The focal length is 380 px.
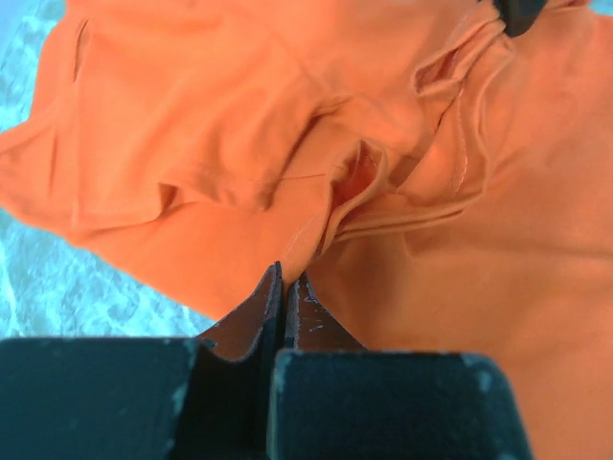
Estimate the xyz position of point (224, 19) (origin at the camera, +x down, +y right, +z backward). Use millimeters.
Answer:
(-133, -51, -233)

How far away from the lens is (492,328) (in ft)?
0.54

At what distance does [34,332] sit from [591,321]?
0.34 metres

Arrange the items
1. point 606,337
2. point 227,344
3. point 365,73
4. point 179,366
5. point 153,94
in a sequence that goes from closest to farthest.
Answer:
point 179,366, point 227,344, point 606,337, point 365,73, point 153,94

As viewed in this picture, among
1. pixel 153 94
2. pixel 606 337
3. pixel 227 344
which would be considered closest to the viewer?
pixel 227 344

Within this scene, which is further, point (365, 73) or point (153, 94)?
point (153, 94)

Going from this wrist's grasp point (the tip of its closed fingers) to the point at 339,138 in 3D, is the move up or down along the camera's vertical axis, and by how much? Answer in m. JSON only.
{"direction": "up", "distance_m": 0.070}

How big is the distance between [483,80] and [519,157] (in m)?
0.04

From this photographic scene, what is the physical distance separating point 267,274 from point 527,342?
11.7cm

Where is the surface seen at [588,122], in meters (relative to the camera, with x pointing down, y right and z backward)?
(-0.052, 0.133, -0.174)

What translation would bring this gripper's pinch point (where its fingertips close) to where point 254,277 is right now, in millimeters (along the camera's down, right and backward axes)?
(8, -23, -61)

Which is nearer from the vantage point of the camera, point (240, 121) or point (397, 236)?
point (397, 236)

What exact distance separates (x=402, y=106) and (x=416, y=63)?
0.03 meters

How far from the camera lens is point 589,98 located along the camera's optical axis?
0.17 meters

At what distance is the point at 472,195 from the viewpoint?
16.4 centimetres

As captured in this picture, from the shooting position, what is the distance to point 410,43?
0.659ft

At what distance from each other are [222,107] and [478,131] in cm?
14.2

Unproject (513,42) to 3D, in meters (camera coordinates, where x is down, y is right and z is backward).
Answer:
(-0.089, 0.098, -0.174)

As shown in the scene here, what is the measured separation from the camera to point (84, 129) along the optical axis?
24.4 centimetres

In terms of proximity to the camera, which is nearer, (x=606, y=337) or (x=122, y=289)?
(x=606, y=337)

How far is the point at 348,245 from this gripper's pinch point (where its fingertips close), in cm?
3.8

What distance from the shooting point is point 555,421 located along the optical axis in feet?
0.52

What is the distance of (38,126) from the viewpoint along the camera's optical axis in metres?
0.26

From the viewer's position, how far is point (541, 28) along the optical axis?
179mm

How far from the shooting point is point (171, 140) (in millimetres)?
232

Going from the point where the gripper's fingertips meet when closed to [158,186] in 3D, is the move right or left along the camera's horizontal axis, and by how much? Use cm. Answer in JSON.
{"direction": "left", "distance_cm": 7.6}
